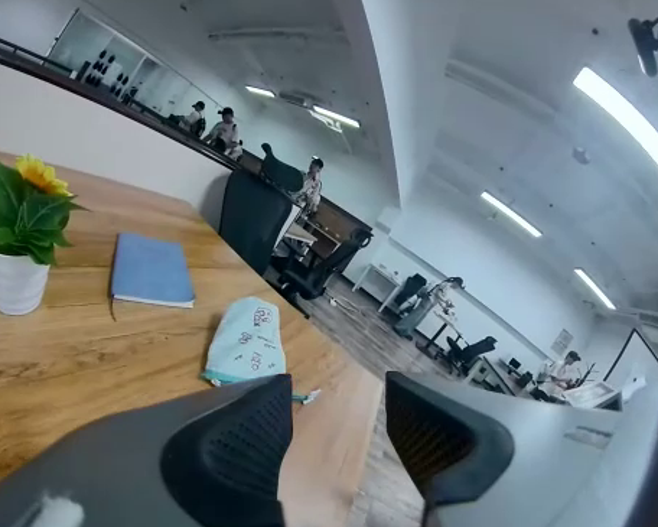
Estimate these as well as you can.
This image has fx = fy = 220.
From where this photo was taken, how far away is the spot at pixel (345, 152) in meters? Tell me briefly.
Estimated at 4.67 m.

Distance of the spot at pixel (456, 90) from camera < 1 m? True or false?
false

Tell which is farther away: the spot at pixel (374, 81) or the spot at pixel (156, 204). Tell me briefly.
The spot at pixel (374, 81) is further.

how far between the spot at pixel (398, 296) and the spot at pixel (156, 204)
Give it in meters. Tell me briefly.
About 4.31 m.

In terms of depth, which comes first from the camera: the spot at pixel (398, 296) or the spot at pixel (357, 342)? Tell me briefly.
The spot at pixel (357, 342) is nearer.

